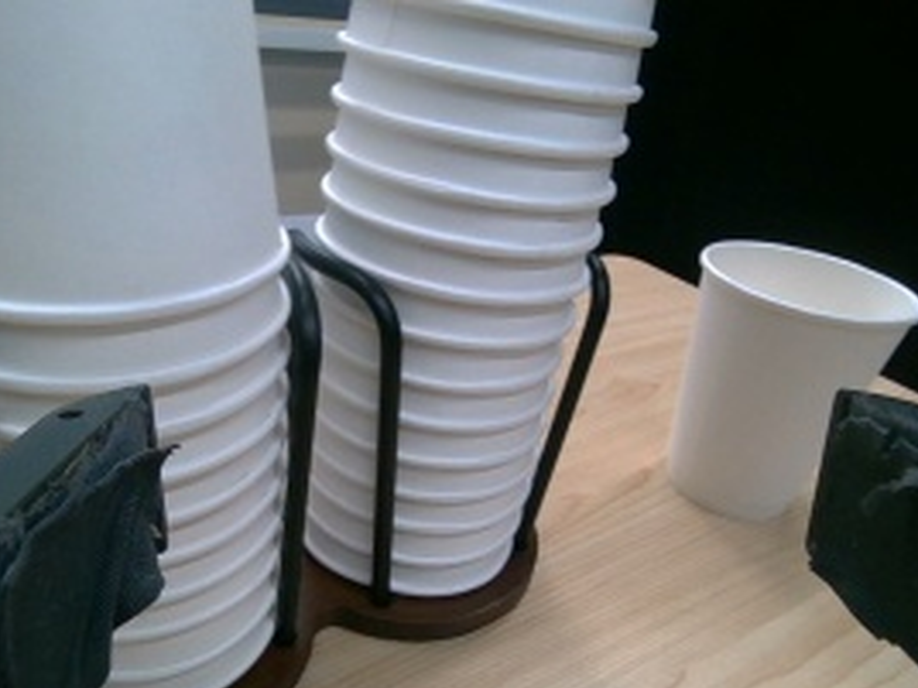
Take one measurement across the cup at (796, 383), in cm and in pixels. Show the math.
Real size ≈ 12.3 cm
Opposite edges: (774, 514), (818, 254)
Size in the image = √((818 − 774)² + (514 − 254)²) = 264 px
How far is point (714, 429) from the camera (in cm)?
33.2
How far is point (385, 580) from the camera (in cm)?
25.6
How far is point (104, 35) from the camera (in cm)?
12.9
